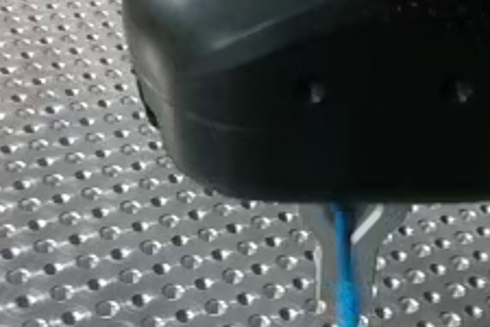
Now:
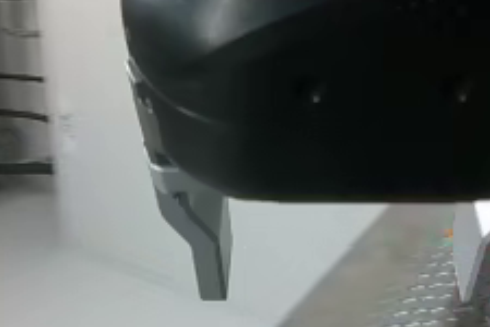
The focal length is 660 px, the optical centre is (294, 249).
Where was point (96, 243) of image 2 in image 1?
out of view
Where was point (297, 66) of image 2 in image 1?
on the gripper
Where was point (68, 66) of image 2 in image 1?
out of view
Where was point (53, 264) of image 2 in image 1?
out of view
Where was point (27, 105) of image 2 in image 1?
out of view
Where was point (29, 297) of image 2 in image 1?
out of view
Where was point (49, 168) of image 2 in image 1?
out of view
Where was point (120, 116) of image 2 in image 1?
out of view
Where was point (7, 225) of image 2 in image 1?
out of view
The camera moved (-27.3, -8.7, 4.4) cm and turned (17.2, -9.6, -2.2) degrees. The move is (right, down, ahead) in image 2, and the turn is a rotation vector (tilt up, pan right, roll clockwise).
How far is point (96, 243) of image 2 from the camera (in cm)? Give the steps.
Same point in image 1: out of view, so can't triangulate
Depth by eye ≈ 170.8 cm
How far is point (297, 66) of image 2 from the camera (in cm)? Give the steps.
Same point in image 1: it moves with the camera, so can't triangulate
Depth by eye ≈ 7.7 cm
